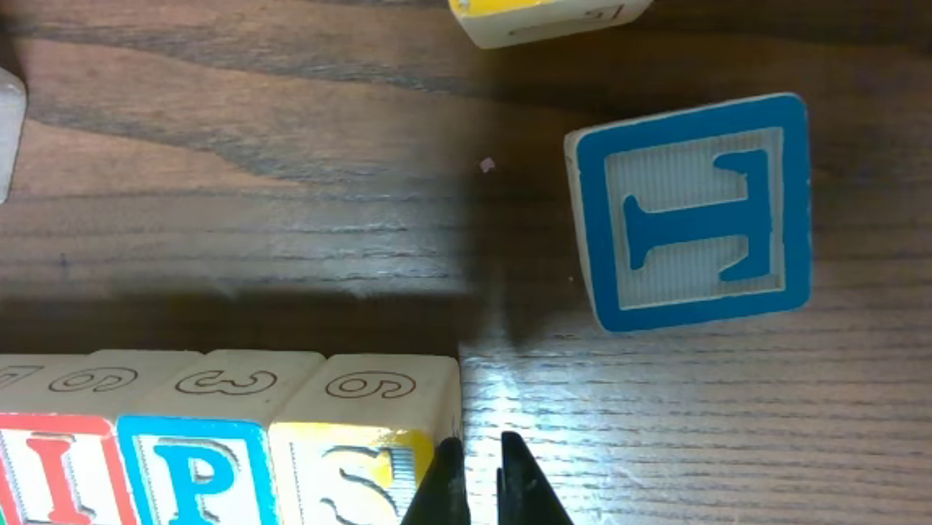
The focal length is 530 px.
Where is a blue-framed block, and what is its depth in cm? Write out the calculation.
Pixel: (694, 212)
Edge pixels: (682, 112), (712, 321)
Span in pixels = √((712 - 682)² + (321 - 112)²) = 211 px
True span ≈ 3.0 cm
Distance = focal length · true span / span in pixels = 530 · 3.0 / 211 = 7.5 cm
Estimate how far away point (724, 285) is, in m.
0.07
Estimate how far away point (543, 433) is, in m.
0.12
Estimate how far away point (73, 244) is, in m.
0.12
